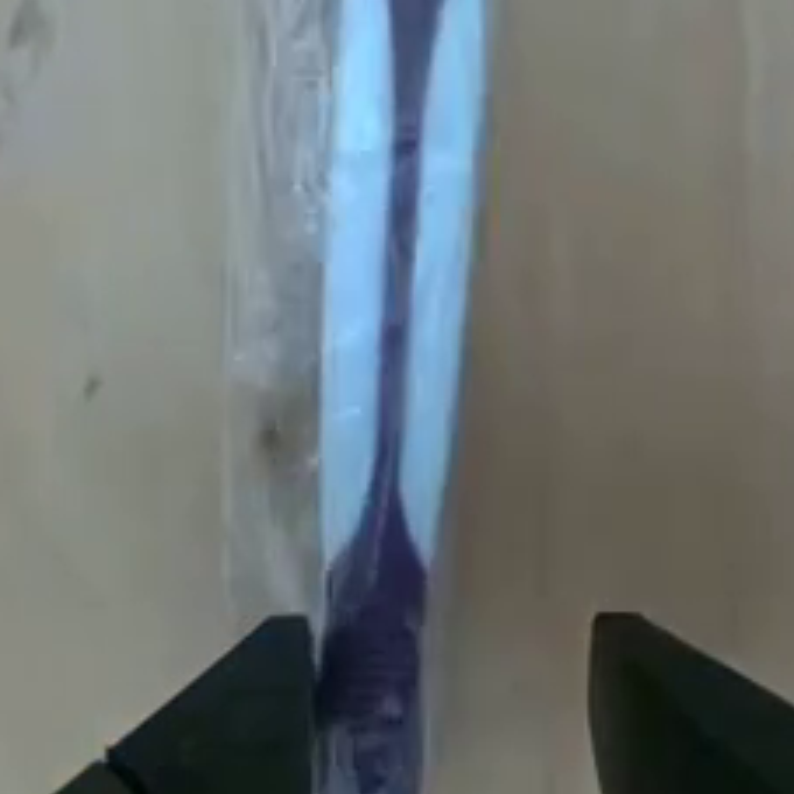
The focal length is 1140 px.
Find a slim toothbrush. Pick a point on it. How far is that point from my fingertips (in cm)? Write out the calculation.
Where the fingertips would meet: at (447, 653), depth ≈ 11.0 cm
Slim toothbrush: at (414, 1), depth ≈ 10.4 cm
Forward = object depth - fingertip depth = 10.4 - 11.0 = -0.6 cm
Right of the fingertips ≈ -0.3 cm
Down from the fingertips ≈ -6.1 cm
Distance = √(forward² + right² + down²) = √((-0.6)² + (-0.3)² + (-6.1)²) = 6.1 cm
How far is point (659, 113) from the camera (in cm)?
10.4
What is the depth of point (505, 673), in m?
0.12
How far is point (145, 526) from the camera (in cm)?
12.3
